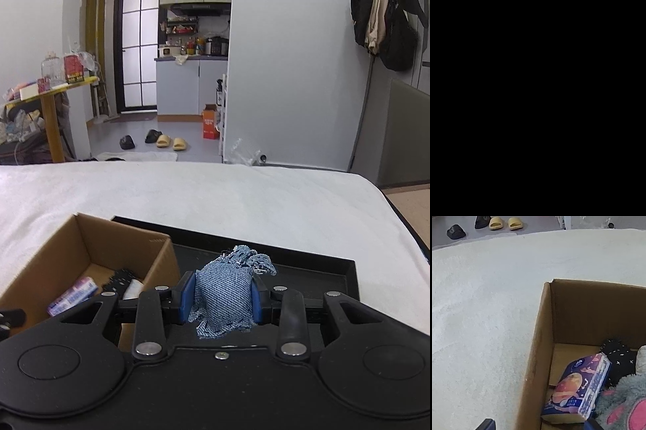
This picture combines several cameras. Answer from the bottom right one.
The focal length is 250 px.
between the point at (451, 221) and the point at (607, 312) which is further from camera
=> The point at (451, 221)
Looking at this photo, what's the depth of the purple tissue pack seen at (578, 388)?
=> 222 mm
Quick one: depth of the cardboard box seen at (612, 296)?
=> 269 mm
